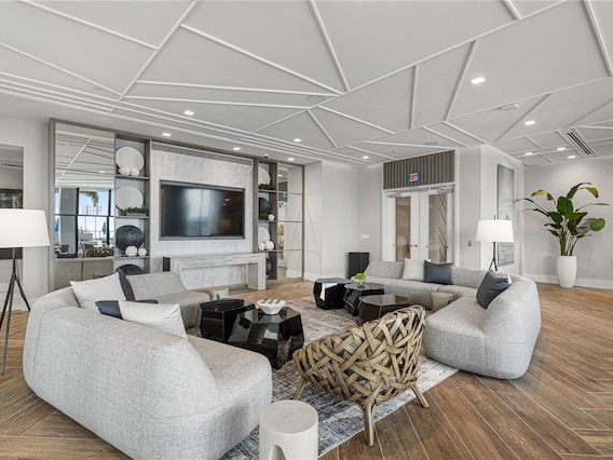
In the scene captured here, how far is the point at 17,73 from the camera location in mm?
3607

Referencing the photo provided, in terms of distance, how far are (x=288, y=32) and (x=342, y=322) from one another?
3.44m

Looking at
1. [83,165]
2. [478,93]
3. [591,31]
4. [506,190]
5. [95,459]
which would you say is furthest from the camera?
[506,190]

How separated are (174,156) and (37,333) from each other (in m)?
4.68

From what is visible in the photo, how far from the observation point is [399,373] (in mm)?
2192

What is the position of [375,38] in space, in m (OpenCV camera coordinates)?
(0.58, -1.62, 2.90)

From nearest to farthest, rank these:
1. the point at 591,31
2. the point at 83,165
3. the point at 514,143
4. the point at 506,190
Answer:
the point at 591,31, the point at 83,165, the point at 514,143, the point at 506,190

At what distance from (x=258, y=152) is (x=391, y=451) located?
20.7 ft

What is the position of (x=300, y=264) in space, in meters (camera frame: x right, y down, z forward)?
(-0.16, 0.87, 8.76)

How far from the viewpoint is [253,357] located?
7.26ft

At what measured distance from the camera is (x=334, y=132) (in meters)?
5.74

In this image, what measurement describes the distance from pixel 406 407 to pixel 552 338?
268 cm

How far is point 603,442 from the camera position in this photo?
2.09 m

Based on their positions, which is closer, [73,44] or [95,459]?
[95,459]

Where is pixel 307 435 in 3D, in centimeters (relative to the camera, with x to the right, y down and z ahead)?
(0, 90, 151)

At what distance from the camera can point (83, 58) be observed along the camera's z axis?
10.7 feet

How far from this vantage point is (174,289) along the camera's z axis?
4.52m

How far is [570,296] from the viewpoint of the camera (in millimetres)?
6586

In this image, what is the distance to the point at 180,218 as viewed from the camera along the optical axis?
21.4 ft

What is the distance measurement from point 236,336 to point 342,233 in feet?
19.3

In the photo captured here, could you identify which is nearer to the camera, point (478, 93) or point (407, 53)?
point (407, 53)

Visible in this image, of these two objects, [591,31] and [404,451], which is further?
[591,31]

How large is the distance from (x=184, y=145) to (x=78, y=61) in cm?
330
